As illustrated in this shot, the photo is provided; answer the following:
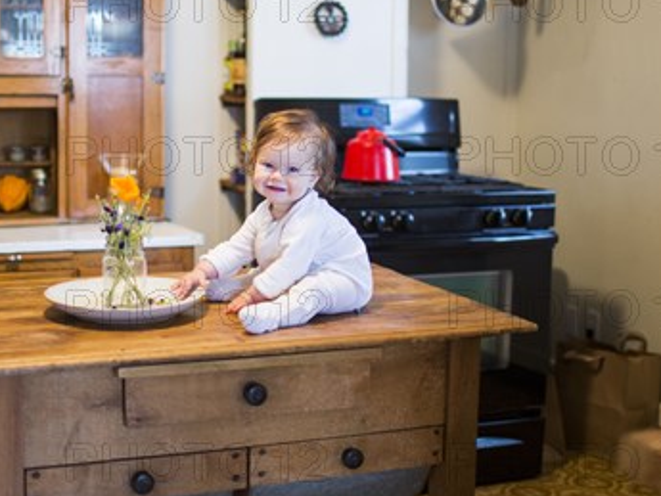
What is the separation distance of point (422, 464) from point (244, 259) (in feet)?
1.84

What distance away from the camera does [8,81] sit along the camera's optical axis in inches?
139

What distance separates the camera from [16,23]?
11.6 ft

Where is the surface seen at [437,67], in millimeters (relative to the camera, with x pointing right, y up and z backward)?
(440, 741, -4500)

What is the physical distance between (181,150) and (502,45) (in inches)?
58.0

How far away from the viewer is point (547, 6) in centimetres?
449

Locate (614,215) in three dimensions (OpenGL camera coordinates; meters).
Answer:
(1.08, 0.13, -4.26)

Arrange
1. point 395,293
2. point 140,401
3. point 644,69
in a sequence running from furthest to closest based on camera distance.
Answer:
point 644,69 > point 395,293 > point 140,401

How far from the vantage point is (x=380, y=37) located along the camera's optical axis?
399 centimetres

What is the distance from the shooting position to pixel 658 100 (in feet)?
13.2

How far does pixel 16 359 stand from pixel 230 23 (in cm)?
251

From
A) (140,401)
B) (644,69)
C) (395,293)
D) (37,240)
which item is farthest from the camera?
(644,69)

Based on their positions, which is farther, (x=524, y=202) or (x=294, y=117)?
(x=524, y=202)

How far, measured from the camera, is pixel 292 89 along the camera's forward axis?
388 centimetres

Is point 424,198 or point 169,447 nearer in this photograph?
point 169,447

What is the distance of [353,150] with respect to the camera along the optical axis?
3746mm

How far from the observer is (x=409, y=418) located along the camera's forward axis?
7.27 ft

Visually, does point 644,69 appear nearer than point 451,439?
No

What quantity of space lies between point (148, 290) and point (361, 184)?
1.54 m

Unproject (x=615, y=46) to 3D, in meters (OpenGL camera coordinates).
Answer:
(1.08, 0.76, -4.18)

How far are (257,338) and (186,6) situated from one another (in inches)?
93.0

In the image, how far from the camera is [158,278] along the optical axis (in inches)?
93.1

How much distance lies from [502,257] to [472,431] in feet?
4.81
